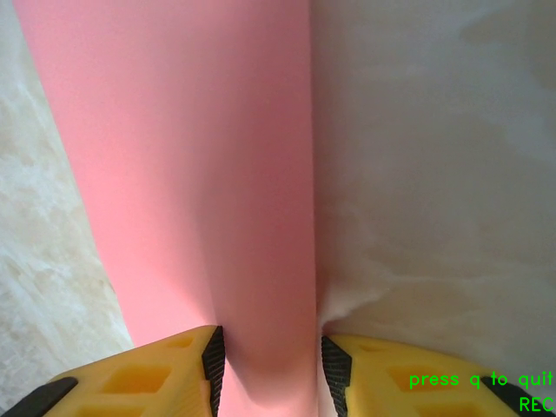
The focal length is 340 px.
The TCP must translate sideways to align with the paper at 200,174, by 0.019 meters to the left.
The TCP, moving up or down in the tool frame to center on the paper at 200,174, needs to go 0.045 meters up.
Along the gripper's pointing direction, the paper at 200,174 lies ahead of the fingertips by 0.009 meters.
